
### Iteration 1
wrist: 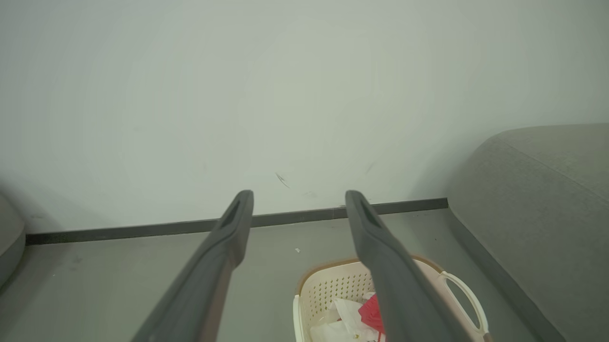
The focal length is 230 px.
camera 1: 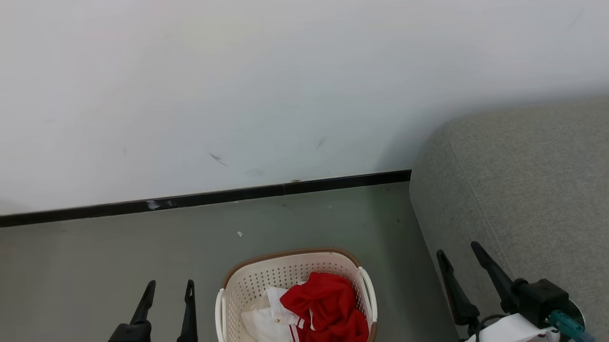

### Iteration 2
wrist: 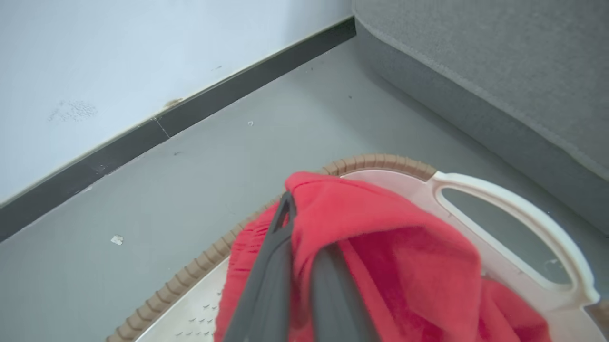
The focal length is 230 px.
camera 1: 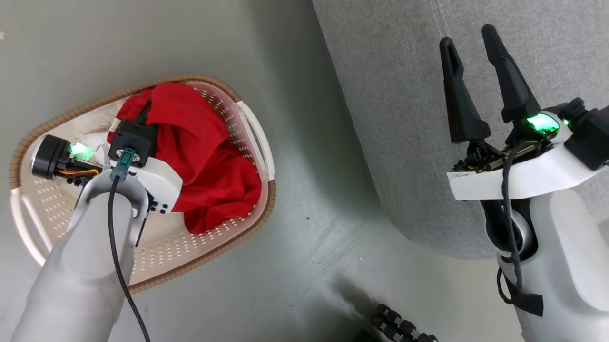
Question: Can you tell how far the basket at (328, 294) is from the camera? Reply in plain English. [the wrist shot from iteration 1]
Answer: From the lens, the basket at (328, 294) is about 47.1 centimetres away.

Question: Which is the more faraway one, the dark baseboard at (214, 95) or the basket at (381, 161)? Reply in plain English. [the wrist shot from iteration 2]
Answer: Between the dark baseboard at (214, 95) and the basket at (381, 161), the one lying at greater depth is the dark baseboard.

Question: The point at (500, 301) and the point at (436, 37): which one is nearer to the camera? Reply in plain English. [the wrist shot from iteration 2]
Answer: Of the point at (500, 301) and the point at (436, 37), the lower depth value goes to the point at (500, 301).

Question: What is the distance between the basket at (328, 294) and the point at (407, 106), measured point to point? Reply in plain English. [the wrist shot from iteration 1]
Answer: Measured point to point, the basket at (328, 294) and the point at (407, 106) are 47.4 centimetres apart.

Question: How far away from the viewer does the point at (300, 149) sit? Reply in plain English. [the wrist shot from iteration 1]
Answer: The range from the camera to the point at (300, 149) is 61.8 centimetres.

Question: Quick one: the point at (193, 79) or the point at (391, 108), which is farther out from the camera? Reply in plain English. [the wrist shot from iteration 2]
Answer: Between the point at (193, 79) and the point at (391, 108), the one that lies farther from the camera is the point at (391, 108).

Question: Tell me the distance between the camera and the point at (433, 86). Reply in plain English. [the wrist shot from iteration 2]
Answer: The point at (433, 86) appears at a camera distance of 29.9 centimetres.

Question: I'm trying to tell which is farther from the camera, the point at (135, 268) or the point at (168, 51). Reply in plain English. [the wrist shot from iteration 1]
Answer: Of the point at (135, 268) and the point at (168, 51), the camera is farther from the point at (135, 268).

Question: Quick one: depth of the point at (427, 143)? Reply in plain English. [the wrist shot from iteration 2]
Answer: From where the picture was taken, the point at (427, 143) is about 36.7 centimetres away.

